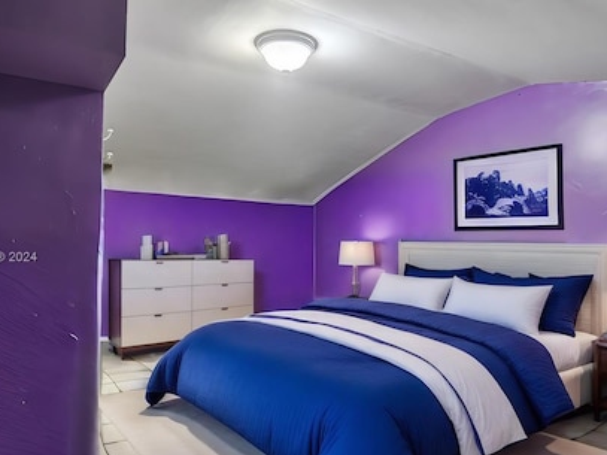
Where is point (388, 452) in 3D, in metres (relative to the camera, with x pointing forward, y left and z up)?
(1.73, -0.31, -0.81)

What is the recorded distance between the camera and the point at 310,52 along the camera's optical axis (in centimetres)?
291

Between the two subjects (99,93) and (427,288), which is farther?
(427,288)

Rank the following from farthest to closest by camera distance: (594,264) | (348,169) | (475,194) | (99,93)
(348,169), (475,194), (594,264), (99,93)

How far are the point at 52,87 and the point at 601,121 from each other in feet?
11.3

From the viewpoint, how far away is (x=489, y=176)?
4.08 m

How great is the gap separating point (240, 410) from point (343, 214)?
11.2 ft

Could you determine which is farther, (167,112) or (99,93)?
(167,112)

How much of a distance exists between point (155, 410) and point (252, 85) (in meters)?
2.27

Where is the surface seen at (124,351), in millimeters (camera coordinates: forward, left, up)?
(4419, 1582, -1104)

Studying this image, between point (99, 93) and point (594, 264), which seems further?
point (594, 264)

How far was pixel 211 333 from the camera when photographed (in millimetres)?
3042

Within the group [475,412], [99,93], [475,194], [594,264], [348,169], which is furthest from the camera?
[348,169]

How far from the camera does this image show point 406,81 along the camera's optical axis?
3.57 meters

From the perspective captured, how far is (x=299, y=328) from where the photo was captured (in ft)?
9.65

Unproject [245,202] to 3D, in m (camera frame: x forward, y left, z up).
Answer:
(5.52, 0.63, 0.27)

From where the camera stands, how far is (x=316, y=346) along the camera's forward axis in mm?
2572

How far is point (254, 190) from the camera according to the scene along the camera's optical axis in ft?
17.5

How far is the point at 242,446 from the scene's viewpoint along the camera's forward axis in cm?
257

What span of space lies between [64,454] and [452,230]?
3.70 m

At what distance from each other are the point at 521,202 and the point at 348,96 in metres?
1.59

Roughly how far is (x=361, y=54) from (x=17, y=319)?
2.48 metres

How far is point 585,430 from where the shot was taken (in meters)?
2.78
